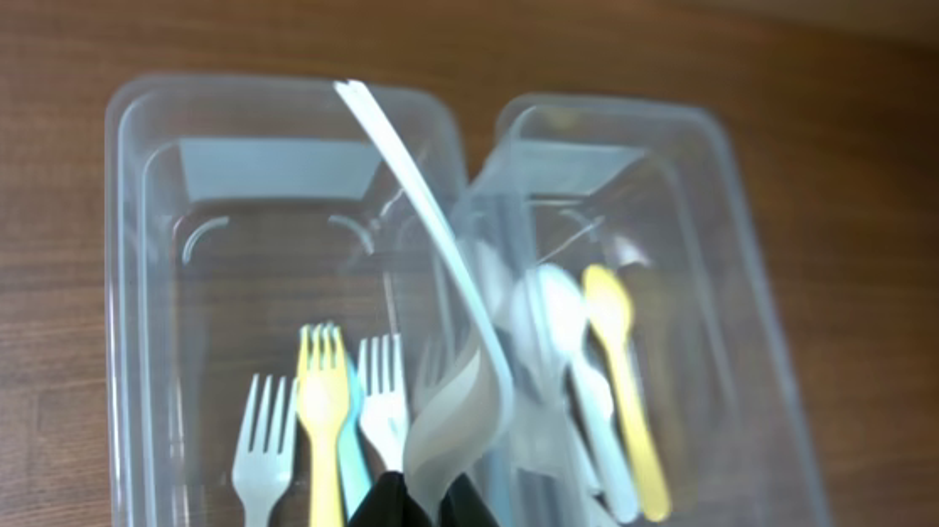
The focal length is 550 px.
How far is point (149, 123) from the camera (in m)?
0.197
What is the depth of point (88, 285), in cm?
26.2
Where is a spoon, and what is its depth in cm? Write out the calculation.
Pixel: (609, 305)
Edge pixels: (601, 266), (651, 521)
Apparent size = sqrt((651 - 601)**2 + (521 - 266)**2) = 260 px
Actual size ~ 15.8 cm
Depth = focal length * actual size / apparent size = 550 * 15.8 / 260 = 33.4 cm
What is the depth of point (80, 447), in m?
0.246
